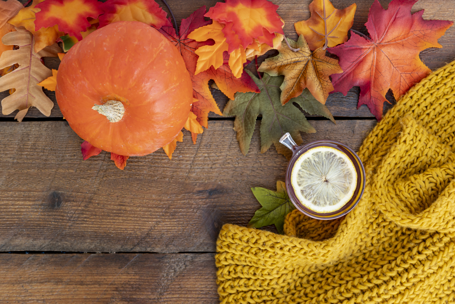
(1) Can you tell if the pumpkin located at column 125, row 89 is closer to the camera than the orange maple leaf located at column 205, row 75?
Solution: Yes
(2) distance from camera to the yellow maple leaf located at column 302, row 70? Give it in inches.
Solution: It's 14.3 in away.
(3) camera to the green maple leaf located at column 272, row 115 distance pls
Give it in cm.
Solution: 37.0 cm from the camera.
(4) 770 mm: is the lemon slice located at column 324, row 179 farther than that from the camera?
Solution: No
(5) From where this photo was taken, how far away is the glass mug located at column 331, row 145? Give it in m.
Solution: Close to 0.360 m.
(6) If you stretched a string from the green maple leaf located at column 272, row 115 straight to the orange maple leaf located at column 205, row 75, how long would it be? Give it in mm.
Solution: Roughly 81 mm in a straight line.
